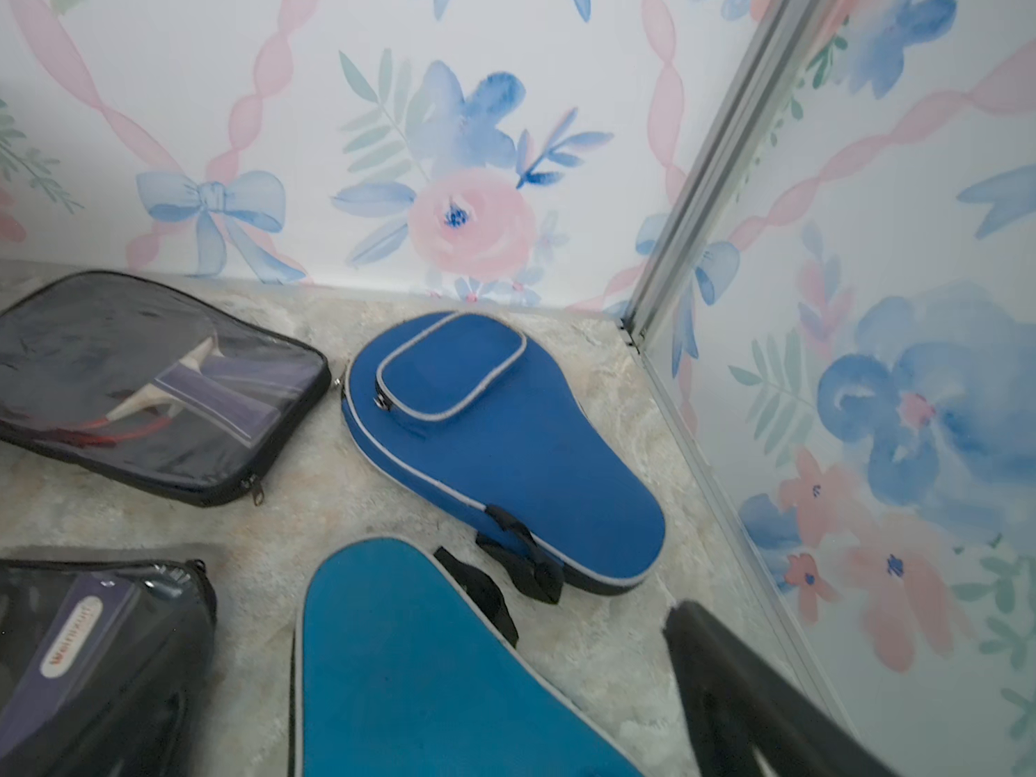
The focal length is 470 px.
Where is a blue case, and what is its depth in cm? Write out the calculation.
Location: (460, 407)
Edge pixels: (378, 336), (648, 571)
Apparent span = √((648 - 378)² + (571 - 336)²) = 358 px
Real span ≈ 30.6 cm
Depth = focal length × real span / apparent span = 470 × 30.6 / 358 = 40.2 cm
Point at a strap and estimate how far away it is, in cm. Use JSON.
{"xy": [483, 590], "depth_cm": 33.5}
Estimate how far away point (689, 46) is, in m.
0.412
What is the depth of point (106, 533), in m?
0.339
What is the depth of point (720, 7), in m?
0.396
